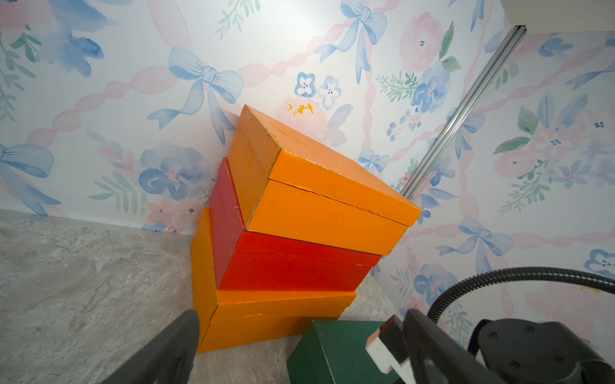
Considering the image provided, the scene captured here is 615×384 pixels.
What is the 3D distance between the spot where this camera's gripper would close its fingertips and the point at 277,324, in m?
0.378

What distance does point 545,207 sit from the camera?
581 mm

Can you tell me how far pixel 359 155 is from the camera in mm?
710

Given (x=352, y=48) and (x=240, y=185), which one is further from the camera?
(x=352, y=48)

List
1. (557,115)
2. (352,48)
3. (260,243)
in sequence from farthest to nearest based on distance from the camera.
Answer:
(557,115)
(352,48)
(260,243)

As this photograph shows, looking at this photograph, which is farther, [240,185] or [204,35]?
[204,35]

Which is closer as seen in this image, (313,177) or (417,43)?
(313,177)

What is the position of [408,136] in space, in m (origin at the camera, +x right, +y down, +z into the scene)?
(0.373, -0.196, 0.763)

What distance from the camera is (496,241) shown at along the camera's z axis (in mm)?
650

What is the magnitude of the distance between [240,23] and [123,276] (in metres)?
0.507

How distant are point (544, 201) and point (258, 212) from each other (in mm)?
775

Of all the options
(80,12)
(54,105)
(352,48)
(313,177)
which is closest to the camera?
(313,177)

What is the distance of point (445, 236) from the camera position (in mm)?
768

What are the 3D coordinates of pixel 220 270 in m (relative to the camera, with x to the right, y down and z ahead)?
(-0.130, 0.110, 0.338)

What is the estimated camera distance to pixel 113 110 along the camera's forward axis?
40.9 cm

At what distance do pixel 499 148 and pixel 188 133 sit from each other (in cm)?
90.4

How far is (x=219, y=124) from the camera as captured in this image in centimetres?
49.7

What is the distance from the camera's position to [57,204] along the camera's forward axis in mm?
439

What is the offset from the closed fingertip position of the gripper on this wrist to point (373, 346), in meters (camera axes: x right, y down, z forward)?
(0.075, 0.102, 0.137)

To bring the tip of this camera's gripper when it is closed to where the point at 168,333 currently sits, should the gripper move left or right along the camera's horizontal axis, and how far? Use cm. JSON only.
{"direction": "left", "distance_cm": 4.8}

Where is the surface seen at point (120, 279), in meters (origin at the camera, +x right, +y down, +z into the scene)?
(-0.334, 0.142, 0.393)

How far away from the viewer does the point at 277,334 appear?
0.442 meters

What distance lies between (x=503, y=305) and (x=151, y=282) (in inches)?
34.99

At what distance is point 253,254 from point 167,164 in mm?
323

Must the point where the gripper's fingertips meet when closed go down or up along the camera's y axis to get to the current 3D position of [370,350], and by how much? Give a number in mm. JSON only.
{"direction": "down", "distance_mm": 106}

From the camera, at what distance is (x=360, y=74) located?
579 mm

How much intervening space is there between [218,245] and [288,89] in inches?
14.66
